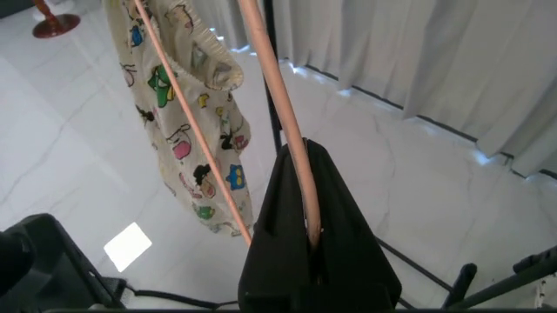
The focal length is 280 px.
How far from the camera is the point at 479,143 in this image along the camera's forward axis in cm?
132.8

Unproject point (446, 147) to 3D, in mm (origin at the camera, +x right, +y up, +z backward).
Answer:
(851, 53, -1379)

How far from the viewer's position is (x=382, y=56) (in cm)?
143.8

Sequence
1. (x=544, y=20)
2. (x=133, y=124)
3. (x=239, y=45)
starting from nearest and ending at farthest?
1. (x=544, y=20)
2. (x=133, y=124)
3. (x=239, y=45)

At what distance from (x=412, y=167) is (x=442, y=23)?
0.634m

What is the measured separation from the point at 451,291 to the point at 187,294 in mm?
978

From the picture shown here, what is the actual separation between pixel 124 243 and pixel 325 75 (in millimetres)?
1461

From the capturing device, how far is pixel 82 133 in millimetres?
1691

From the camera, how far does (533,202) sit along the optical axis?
117.2 cm

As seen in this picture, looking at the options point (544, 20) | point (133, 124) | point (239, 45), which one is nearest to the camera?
point (544, 20)

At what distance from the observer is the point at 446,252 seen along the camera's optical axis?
109.0 centimetres

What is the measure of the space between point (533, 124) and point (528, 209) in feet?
1.168

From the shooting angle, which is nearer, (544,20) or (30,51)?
(544,20)

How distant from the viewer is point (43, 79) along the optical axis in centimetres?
209.2

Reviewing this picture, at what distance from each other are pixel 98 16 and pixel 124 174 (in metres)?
2.065

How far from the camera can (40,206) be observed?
1.389 m

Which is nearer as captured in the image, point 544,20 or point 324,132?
point 544,20

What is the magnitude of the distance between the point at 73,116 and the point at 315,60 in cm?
160.9

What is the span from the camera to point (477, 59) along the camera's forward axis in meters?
1.157

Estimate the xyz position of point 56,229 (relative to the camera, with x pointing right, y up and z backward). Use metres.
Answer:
(-0.352, -0.115, -0.443)

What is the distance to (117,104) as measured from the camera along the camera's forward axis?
1.827m

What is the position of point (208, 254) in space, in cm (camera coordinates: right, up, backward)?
(-28.0, -40.0, -116.0)
